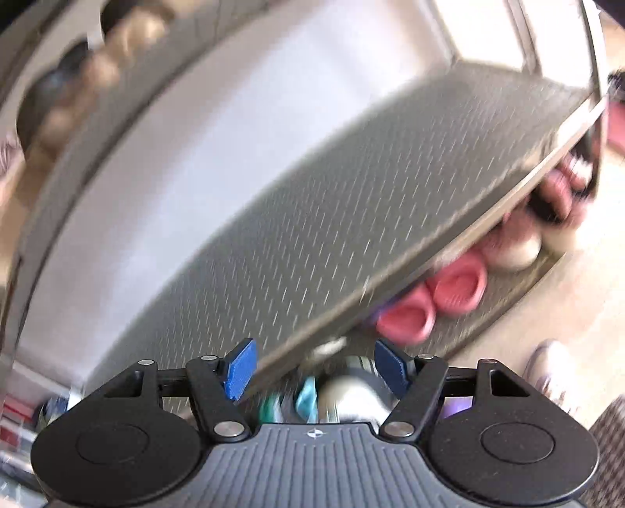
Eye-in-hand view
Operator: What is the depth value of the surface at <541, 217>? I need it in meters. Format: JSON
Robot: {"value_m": 0.342}
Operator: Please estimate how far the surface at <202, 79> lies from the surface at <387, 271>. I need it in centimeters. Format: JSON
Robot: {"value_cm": 40.3}
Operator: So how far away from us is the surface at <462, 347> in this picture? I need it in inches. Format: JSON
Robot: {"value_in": 16.9}
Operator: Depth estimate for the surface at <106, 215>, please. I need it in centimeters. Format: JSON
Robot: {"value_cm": 42.9}
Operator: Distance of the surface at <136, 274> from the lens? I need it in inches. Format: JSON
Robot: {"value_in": 20.3}
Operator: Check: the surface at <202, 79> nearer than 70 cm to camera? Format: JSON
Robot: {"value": true}
